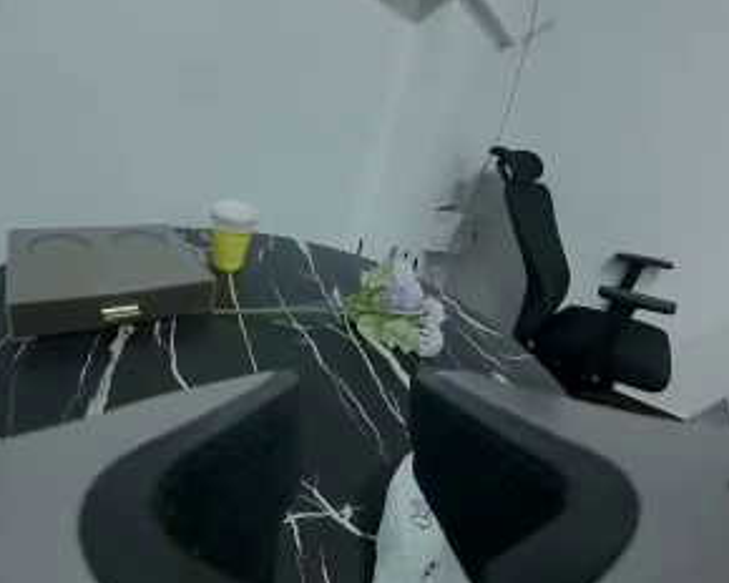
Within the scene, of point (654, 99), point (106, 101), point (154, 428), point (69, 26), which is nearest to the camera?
point (154, 428)

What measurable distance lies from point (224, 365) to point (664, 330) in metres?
1.912

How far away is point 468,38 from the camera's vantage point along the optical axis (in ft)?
3.734

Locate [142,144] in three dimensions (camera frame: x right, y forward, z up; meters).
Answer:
(-0.371, 0.534, 0.227)

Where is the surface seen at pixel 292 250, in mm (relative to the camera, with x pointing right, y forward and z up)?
(-143, 749, 80)

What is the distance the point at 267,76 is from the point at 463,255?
4.731 ft

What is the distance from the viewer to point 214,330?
46.6 cm

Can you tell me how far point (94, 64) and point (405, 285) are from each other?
0.555m

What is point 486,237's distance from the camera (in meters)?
1.821

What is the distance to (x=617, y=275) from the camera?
1.600 meters

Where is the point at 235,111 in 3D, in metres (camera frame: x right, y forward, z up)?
(-0.257, 0.658, 0.344)

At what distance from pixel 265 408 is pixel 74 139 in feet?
1.887

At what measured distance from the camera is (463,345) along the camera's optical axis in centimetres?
59.4

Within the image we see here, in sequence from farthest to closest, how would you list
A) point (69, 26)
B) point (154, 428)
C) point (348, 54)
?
1. point (348, 54)
2. point (69, 26)
3. point (154, 428)

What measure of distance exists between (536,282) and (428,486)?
1442mm

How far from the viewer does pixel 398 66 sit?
105.1 cm

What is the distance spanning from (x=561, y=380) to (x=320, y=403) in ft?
4.349

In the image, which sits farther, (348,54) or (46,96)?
(348,54)

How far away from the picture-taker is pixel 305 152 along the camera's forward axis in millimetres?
895

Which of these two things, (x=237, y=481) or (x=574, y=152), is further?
(x=574, y=152)

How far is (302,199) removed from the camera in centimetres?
98.1

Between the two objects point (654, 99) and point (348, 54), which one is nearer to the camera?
point (348, 54)

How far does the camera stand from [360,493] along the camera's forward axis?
1.084ft
